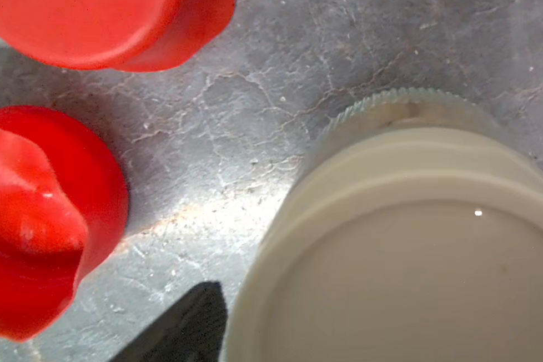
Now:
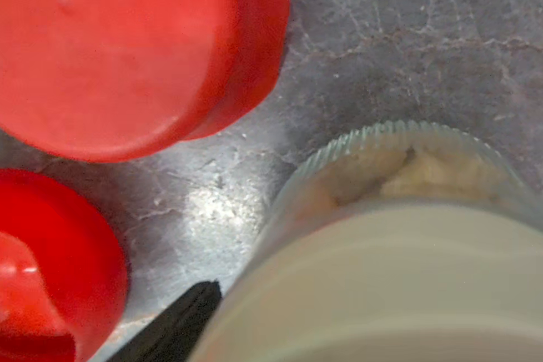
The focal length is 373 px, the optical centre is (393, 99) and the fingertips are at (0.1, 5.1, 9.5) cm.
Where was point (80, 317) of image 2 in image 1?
[95, 227]
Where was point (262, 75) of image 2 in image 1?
[219, 1]
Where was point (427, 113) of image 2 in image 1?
[362, 28]
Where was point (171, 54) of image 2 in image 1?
out of view
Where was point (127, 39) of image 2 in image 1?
out of view
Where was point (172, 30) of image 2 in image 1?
out of view
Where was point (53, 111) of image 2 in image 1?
[50, 28]
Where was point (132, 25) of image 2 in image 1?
out of view
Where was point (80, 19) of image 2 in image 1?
out of view
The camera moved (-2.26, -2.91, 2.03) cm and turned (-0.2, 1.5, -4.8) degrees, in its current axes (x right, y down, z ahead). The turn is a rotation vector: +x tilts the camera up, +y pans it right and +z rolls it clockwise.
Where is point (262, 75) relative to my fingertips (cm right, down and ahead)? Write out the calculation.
In image 1: (219, 1)
Lens distortion: small
With the camera's turn undone = (219, 1) rotated by (0.2, -1.5, 4.8) degrees = (216, -16)
Disparity in y = -16 - 75 = -91 px
Pixels from centre = -16 - 99 = -115 px
Depth = (focal length * move down - pixels from centre * move ahead) / disparity = (373 * (-2.91) - (-115) * 2.03) / (-91) = (-1085.43 - (-233.45)) / (-91) = -851.98 / (-91) = 9.4 cm
Right of the camera = (x - centre x) * depth / focal length = (262 - 393) * 9.4 / 373 = -3.3 cm
Down from the camera = (y - centre y) * depth / focal length = (75 - 99) * 9.4 / 373 = -0.6 cm
From the fingertips = (right, down, depth) - fingertips = (-3.3, -0.6, 9.4) - (0.1, 5.1, 9.5) = (-3.4, -5.7, -0.1) cm
If I closed now, would that point be between the fingertips? no
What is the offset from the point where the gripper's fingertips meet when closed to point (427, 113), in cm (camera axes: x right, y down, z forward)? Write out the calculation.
In image 1: (362, 28)
Lens distortion: small
With the camera's turn undone = (362, 28) rotated by (0.2, -1.5, 4.8) degrees = (358, 24)
Disparity in y = 24 - 113 = -89 px
Pixels from centre = 24 - 99 = -75 px
Depth = (focal length * move down - pixels from centre * move ahead) / disparity = (373 * (-2.91) - (-75) * 2.03) / (-89) = (-1085.43 - (-152.25)) / (-89) = -933.18 / (-89) = 10.5 cm
Right of the camera = (x - centre x) * depth / focal length = (427 - 393) * 10.5 / 373 = 1.0 cm
Down from the camera = (y - centre y) * depth / focal length = (113 - 99) * 10.5 / 373 = 0.4 cm
From the fingertips = (right, down, depth) - fingertips = (1.0, 0.4, 10.5) - (0.1, 5.1, 9.5) = (0.9, -4.7, 1.0) cm
If I closed now, would that point be between the fingertips? no
